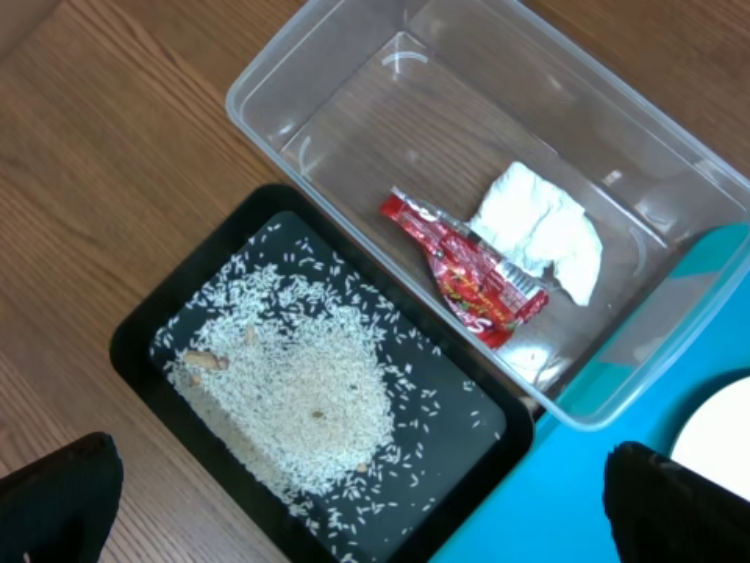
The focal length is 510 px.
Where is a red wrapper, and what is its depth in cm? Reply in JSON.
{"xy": [494, 296], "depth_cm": 36.3}
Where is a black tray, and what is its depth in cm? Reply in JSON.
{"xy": [255, 218], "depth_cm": 41.3}
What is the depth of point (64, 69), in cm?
45.9
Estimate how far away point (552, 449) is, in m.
0.381
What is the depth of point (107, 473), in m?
0.090
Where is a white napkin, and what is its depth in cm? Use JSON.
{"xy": [528, 221], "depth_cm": 37.2}
